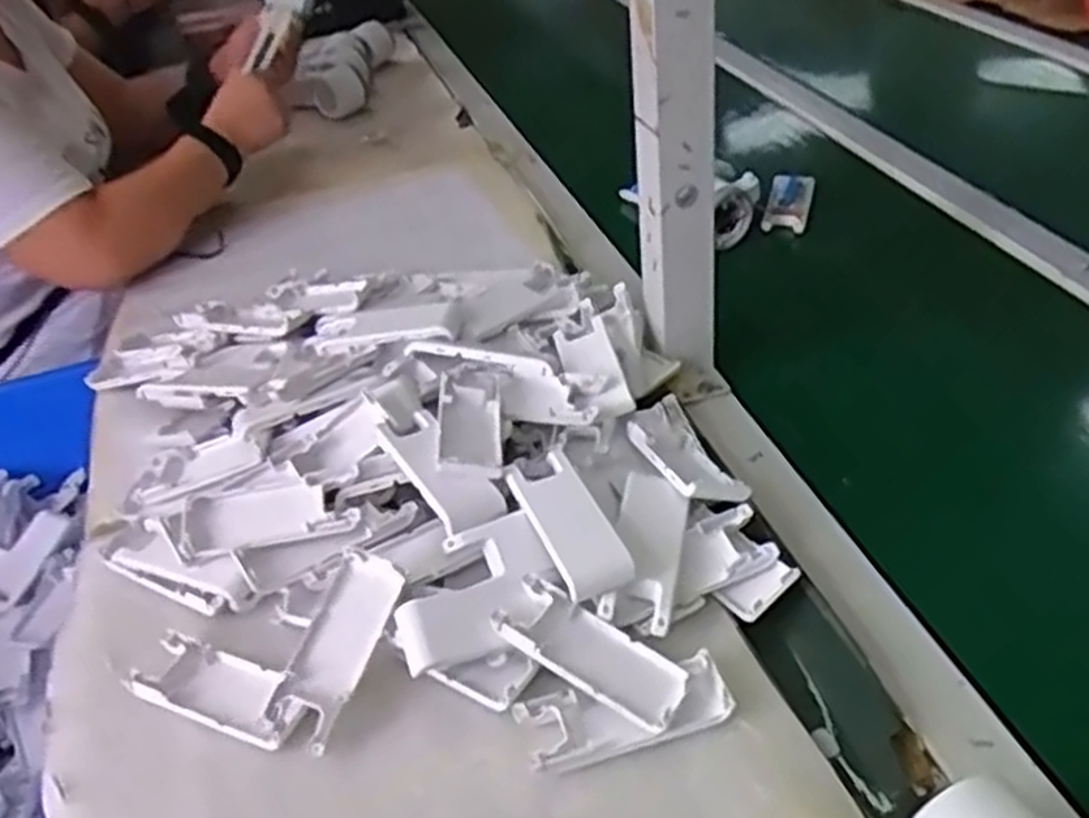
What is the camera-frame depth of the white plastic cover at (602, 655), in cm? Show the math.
Edges: (493, 614), (669, 724)
Real size parallel to the image plane ≈ 10.7 cm
Size in pixels = √((669 - 493)² + (724 - 614)²) = 208 px
Focal length ≈ 950 px
Distance from the camera = focal length × real size / size in pixels = 950 × 10.7 / 208 = 48.9 cm
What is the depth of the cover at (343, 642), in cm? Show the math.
Edges: (400, 572), (309, 752)
Real size parallel to the image plane ≈ 10.6 cm
Size in pixels = √((400 - 309)² + (752 - 572)²) = 202 px
Distance from the camera = focal length × real size / size in pixels = 950 × 10.6 / 202 = 49.9 cm
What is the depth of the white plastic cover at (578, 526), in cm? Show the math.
Edges: (547, 454), (622, 586)
Real size parallel to the image plane ≈ 8.5 cm
Size in pixels = √((622 - 547)² + (586 - 454)²) = 152 px
Distance from the camera = focal length × real size / size in pixels = 950 × 8.5 / 152 = 53.1 cm
